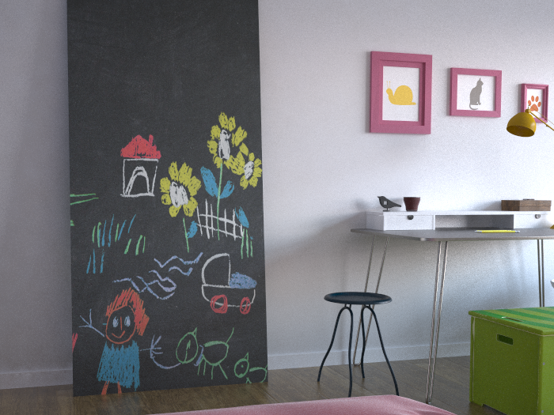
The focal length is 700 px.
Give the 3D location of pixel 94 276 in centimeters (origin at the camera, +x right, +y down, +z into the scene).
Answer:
(-86, 32, 325)

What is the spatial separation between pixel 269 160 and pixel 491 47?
4.94ft

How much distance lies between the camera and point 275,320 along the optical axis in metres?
3.75

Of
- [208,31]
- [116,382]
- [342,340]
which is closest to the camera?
[116,382]

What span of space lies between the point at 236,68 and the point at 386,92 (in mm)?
891

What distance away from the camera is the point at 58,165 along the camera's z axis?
335 centimetres

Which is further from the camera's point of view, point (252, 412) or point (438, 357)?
point (438, 357)

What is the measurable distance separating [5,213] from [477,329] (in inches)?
88.6

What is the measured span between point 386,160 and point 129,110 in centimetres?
146

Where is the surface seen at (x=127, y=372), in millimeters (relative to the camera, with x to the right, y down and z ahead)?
(-712, 785, 3268)

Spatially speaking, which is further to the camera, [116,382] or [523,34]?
[523,34]

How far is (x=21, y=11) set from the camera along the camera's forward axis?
3.28m

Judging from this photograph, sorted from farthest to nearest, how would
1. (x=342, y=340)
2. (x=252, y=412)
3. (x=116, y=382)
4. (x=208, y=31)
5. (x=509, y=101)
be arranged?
(x=509, y=101), (x=342, y=340), (x=208, y=31), (x=116, y=382), (x=252, y=412)

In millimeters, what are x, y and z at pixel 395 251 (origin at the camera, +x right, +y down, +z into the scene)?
(663, 250, 3980)

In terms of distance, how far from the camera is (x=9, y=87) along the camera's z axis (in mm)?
3270

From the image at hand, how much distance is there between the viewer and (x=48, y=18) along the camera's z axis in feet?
10.9

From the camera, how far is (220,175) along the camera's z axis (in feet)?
11.5

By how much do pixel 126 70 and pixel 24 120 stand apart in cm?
54

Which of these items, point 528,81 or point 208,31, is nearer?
point 208,31

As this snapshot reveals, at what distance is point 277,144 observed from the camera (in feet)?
12.2

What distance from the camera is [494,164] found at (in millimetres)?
4185

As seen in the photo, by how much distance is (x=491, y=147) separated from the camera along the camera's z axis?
4176 mm
